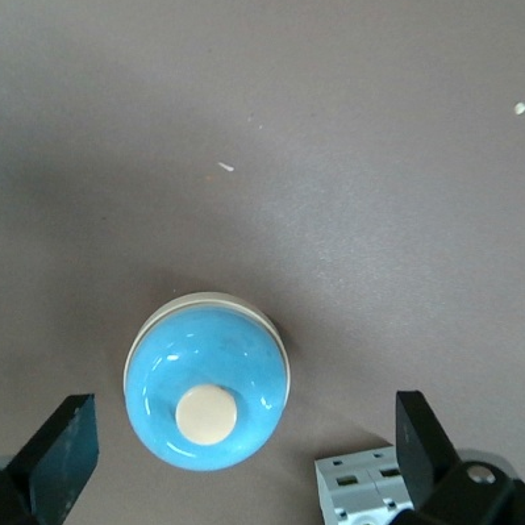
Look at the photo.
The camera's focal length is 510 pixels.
Is the white block positioned to the left or right of the gripper in this frame?
[1] left [2] right
-> 2
Is the blue bell positioned to the left or right of the gripper in this frame?
[1] left [2] right
-> 1
What depth does the camera see the white block at?
[1] 0.19m [2] 0.73m [3] 1.46m [4] 0.37m
-> 1
Going by the picture from the wrist, should the gripper shift up or shift down to point at the white block?
[1] down [2] up
-> 1
